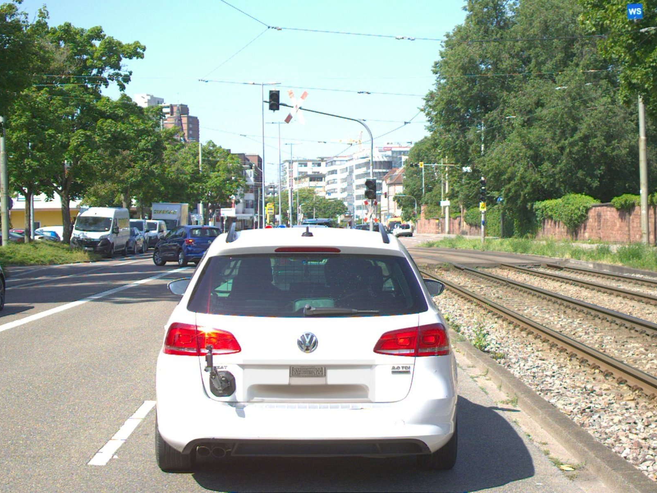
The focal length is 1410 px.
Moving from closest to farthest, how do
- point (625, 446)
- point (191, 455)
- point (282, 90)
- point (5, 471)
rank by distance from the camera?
point (191, 455), point (5, 471), point (625, 446), point (282, 90)

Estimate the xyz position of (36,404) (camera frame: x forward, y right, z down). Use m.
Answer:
(11.36, -2.35, 1.26)

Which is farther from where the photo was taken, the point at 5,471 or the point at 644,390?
the point at 644,390

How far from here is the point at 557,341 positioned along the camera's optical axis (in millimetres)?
17709

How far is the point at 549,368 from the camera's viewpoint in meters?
14.1

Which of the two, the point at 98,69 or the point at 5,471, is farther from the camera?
the point at 98,69

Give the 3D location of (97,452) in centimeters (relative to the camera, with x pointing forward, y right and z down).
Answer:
(907, -148, 132)

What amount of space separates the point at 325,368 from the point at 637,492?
1807 millimetres

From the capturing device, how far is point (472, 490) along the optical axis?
787 cm

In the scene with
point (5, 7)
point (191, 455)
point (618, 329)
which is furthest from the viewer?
point (5, 7)

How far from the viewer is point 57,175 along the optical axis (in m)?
62.4

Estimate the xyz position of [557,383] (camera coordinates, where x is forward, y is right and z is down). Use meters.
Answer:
(12.71, 2.07, 1.23)

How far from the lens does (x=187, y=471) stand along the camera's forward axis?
7.72m

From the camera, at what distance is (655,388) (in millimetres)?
12500

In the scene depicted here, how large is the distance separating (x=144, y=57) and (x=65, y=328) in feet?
184

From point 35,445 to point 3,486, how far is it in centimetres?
140

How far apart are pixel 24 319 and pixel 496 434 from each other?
42.1 feet

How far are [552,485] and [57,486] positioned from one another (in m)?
2.82

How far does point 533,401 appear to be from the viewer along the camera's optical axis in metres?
11.2

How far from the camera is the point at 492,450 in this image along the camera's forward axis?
919 centimetres

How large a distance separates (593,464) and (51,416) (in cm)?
419

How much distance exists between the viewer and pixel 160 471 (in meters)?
7.73

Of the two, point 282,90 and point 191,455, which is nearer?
point 191,455
